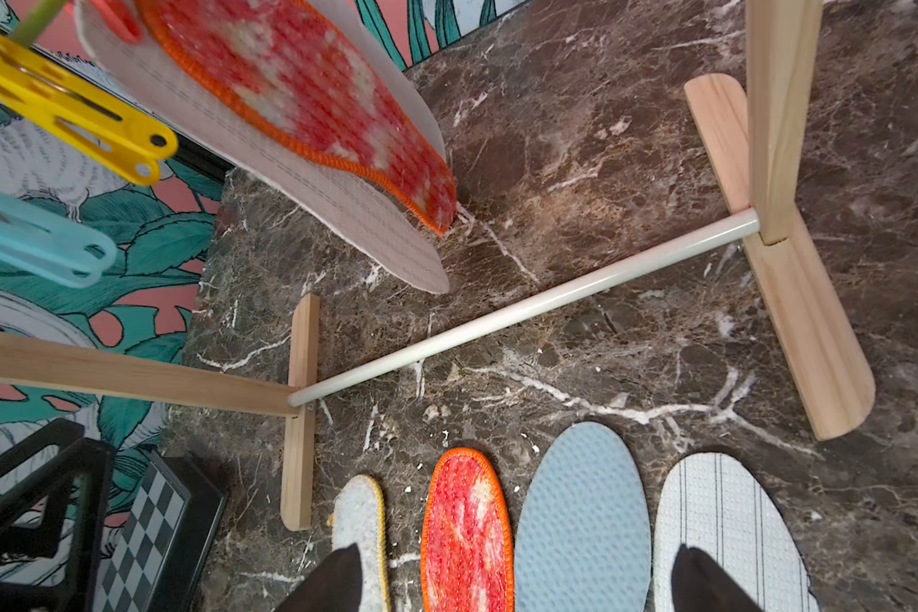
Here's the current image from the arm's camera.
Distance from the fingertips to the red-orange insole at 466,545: 20.7 cm.
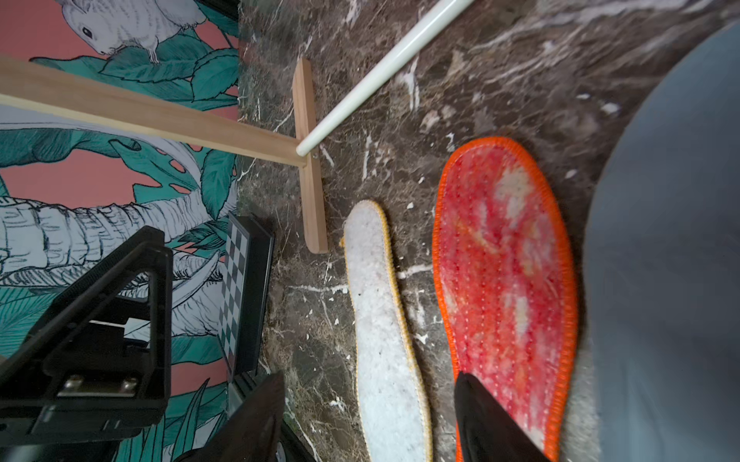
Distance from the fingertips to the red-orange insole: 9.4 cm.
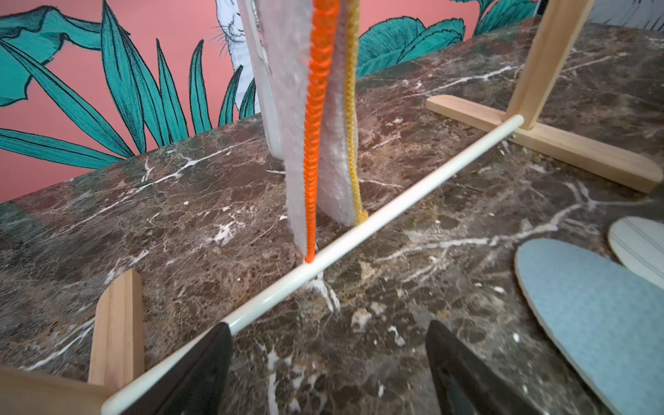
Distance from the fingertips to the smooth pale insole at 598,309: 17.6 cm.
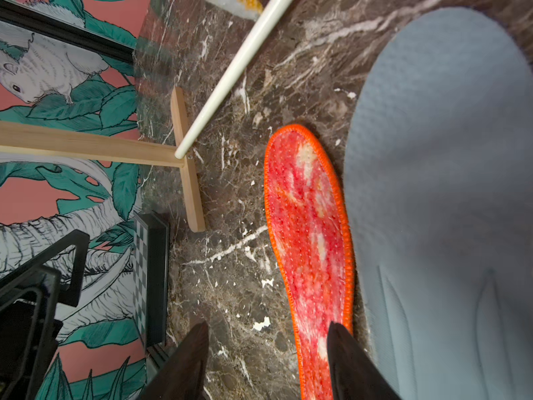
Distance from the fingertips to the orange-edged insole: 9.1 cm.
